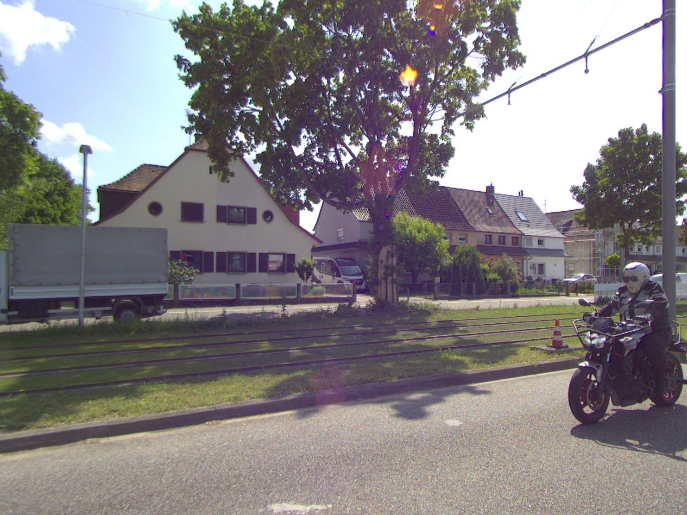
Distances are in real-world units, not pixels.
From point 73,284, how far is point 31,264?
105cm

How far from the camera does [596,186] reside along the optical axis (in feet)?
87.9

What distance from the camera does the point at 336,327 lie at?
41.2ft

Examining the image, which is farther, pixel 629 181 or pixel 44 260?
pixel 629 181

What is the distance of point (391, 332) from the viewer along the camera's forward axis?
11.4 meters

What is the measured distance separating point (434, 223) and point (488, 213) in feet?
44.6

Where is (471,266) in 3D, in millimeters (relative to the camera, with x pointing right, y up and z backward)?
(8710, -620, -30365)

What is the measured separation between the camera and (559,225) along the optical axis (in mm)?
55865

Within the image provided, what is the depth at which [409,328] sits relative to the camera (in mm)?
12256

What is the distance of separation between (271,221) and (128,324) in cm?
1850

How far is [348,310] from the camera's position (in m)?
15.4

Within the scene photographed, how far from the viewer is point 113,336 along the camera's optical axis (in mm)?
10987

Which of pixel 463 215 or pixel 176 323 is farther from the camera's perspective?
pixel 463 215

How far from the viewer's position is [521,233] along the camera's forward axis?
46.3 meters

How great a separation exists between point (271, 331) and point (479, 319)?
686cm

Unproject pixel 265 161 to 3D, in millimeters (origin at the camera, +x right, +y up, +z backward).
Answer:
(-2918, 3492, -17537)

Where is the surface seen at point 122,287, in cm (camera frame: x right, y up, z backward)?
(-625, -84, -1342)

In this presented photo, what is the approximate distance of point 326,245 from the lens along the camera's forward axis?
41.7 metres

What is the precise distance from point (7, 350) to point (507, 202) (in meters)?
48.7

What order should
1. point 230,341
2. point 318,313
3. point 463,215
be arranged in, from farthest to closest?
point 463,215 → point 318,313 → point 230,341

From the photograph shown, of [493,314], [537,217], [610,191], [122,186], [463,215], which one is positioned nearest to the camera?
[493,314]

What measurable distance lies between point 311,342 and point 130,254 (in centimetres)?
677

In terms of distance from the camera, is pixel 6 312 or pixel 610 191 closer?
pixel 6 312
